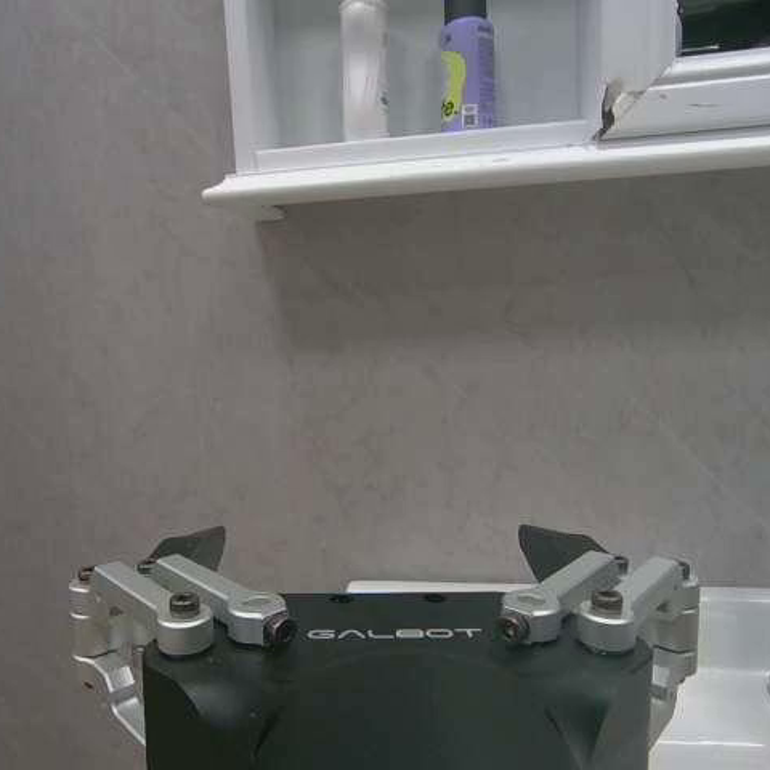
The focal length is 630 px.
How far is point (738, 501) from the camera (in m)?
0.560
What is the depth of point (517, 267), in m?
0.561
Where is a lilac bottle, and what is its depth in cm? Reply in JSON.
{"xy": [469, 32], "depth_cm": 48.3}
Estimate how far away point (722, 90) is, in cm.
41.4
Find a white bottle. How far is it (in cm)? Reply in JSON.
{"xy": [358, 103], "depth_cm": 49.9}
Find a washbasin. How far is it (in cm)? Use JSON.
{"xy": [729, 725], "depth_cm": 49.4}
